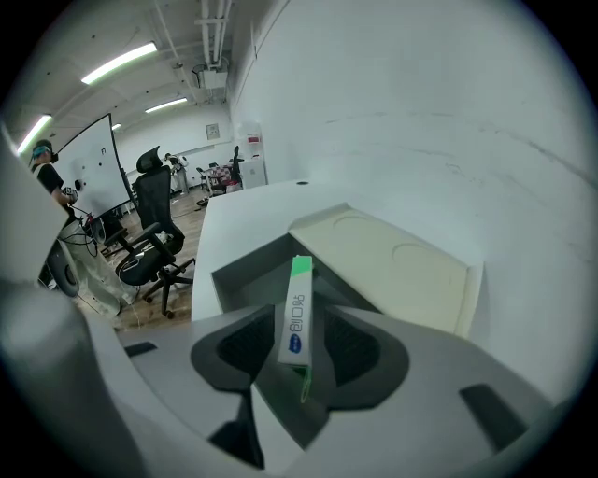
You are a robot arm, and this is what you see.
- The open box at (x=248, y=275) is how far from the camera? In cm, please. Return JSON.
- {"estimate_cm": 19.3}
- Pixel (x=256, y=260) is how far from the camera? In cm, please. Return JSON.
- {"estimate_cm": 19.1}
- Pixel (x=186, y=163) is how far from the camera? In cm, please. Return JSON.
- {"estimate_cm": 337.3}
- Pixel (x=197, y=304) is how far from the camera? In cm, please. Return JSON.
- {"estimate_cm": 17.5}
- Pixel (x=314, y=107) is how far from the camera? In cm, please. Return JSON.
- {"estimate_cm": 56.7}
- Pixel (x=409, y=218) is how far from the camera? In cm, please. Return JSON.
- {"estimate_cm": 37.0}
